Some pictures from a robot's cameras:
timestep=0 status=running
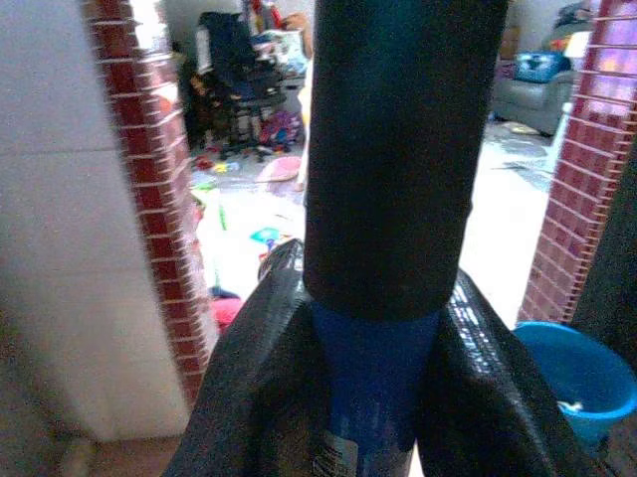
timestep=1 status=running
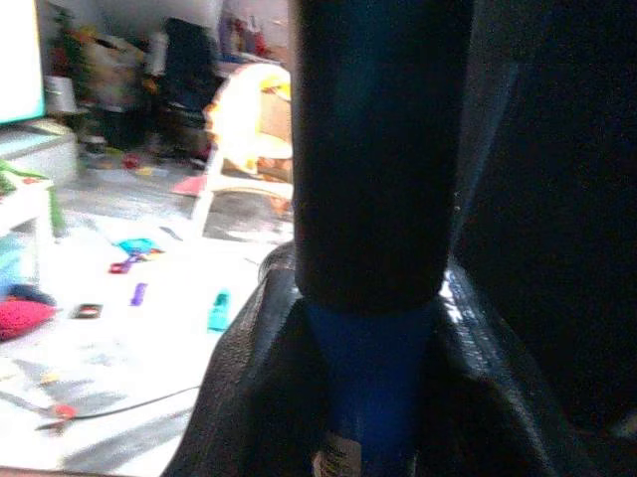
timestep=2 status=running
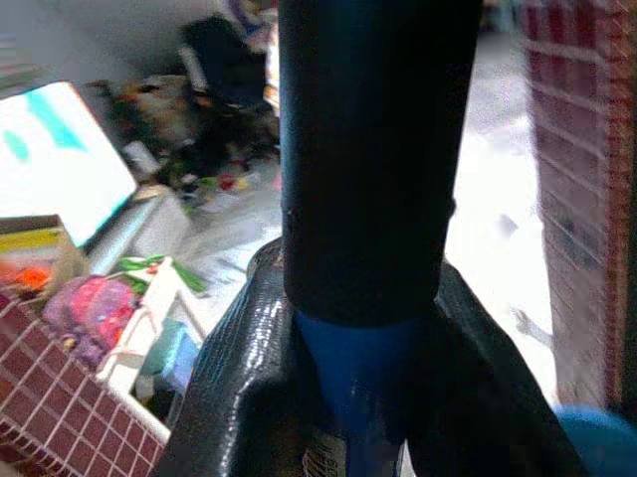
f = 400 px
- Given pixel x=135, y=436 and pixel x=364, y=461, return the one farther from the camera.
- pixel x=135, y=436
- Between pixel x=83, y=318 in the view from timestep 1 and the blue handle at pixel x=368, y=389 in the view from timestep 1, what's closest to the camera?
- the blue handle at pixel x=368, y=389 in the view from timestep 1
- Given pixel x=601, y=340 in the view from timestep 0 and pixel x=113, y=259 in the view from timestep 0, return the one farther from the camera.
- pixel x=601, y=340 in the view from timestep 0
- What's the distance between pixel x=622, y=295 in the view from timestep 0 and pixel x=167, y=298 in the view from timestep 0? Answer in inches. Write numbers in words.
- forty inches
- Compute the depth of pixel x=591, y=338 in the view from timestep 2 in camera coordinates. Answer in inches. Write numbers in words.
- twenty-three inches
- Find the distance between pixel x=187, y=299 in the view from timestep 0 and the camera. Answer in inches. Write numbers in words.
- thirty-two inches
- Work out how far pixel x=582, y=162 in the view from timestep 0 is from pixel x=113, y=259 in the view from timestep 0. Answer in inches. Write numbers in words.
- thirty-nine inches
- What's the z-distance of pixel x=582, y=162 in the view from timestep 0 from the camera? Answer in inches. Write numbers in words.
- thirty-five inches
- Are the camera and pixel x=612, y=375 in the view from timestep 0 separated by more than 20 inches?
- yes
